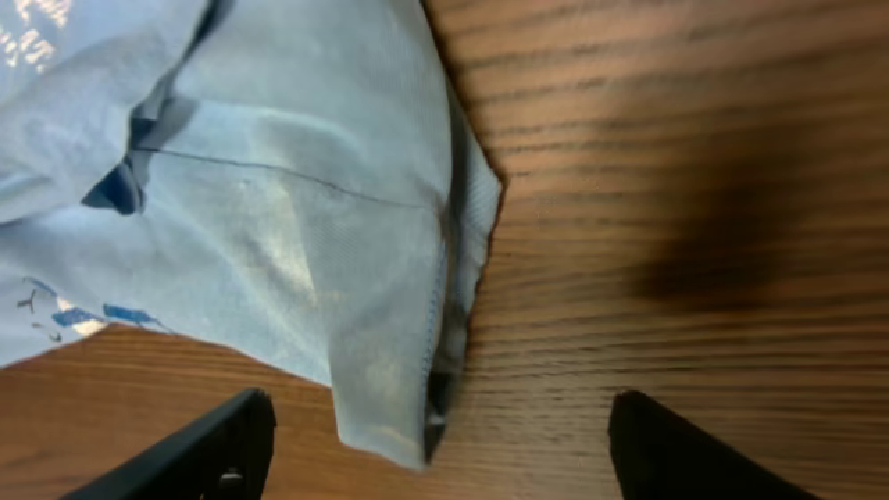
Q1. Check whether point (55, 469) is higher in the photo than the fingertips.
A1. No

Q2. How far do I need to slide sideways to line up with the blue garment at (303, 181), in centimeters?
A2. 3.9 cm left

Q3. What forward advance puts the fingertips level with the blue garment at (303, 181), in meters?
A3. About 0.053 m

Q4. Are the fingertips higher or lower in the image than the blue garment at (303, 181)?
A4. Lower

